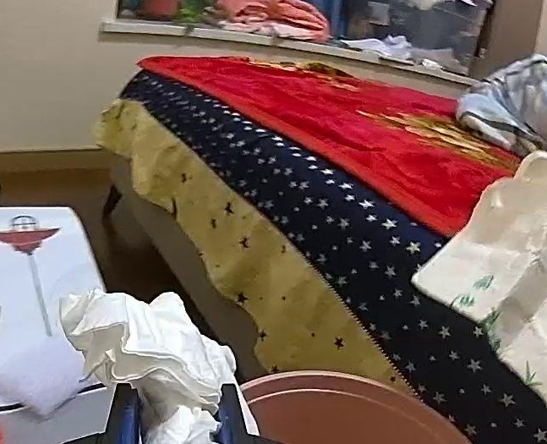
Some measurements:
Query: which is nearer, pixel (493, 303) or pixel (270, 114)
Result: pixel (493, 303)
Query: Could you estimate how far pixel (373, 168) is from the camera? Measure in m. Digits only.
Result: 0.561
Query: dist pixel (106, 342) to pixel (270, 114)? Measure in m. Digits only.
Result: 0.642
